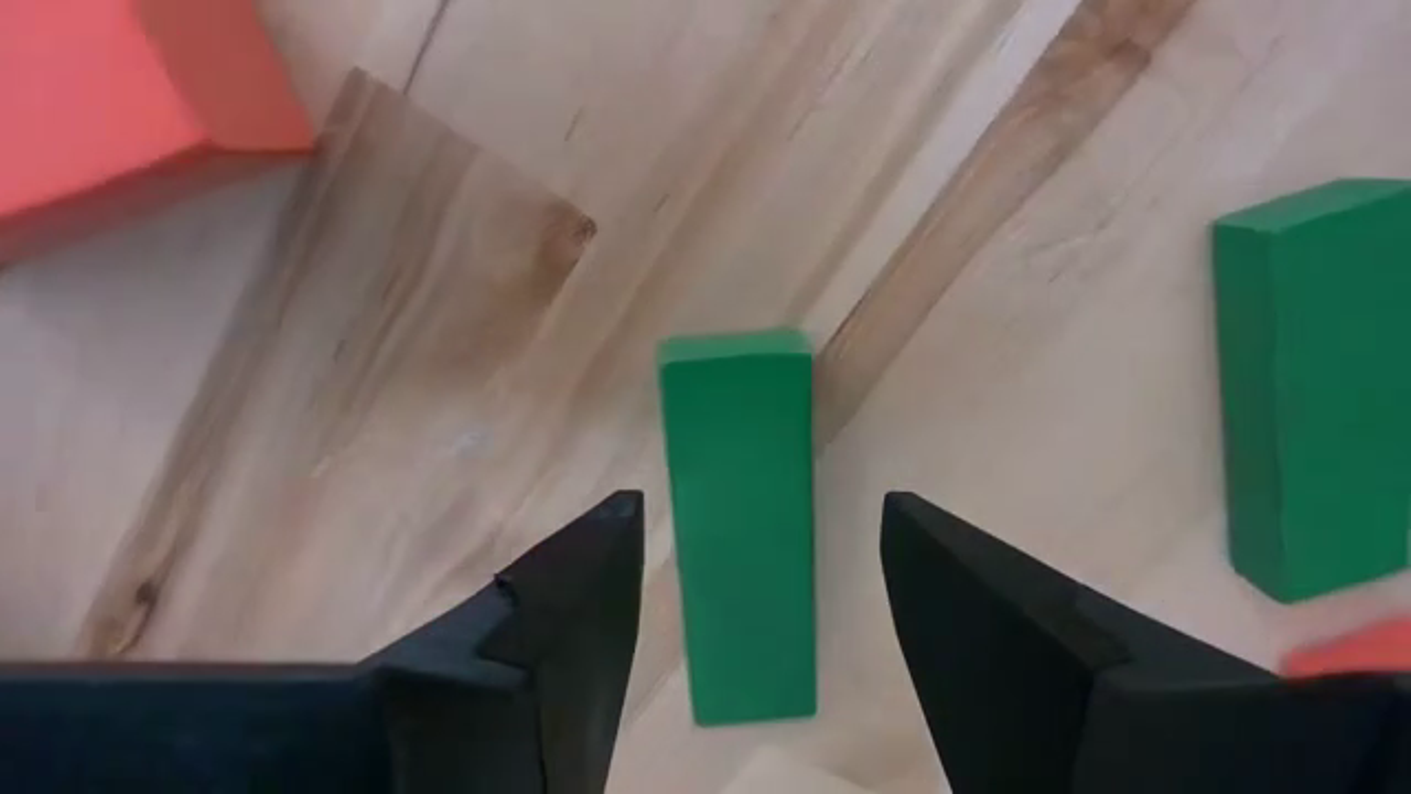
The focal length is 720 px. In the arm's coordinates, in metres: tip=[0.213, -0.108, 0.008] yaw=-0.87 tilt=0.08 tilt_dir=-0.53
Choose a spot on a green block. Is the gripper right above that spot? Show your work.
Green block: at (739, 519)
Going straight down, the gripper lands at: (766, 495)
Offset right in the picture ≈ -0.005 m
Offset up in the picture ≈ -0.004 m
Picture right, in the arm's axes = (cos(yaw), sin(yaw)) = (cos(-0.87), sin(-0.87)) = (0.645, -0.764)
Picture up, in the arm's axes = (-sin(yaw), cos(yaw)) = (0.764, 0.645)
Move = offset right × picture right + offset up × picture up = -0.005 × (0.645, -0.764) + (-0.004) × (0.764, 0.645) = (-0.006, 0.001) m
Target = tip + move = (0.213, -0.108) + (-0.006, 0.001) = (0.207, -0.107) m
Length of the move = √((-0.006)² + 0.001²) = 0.006 m
Lined up (within 0.02 m)? 0.006 < 0.02, so yes
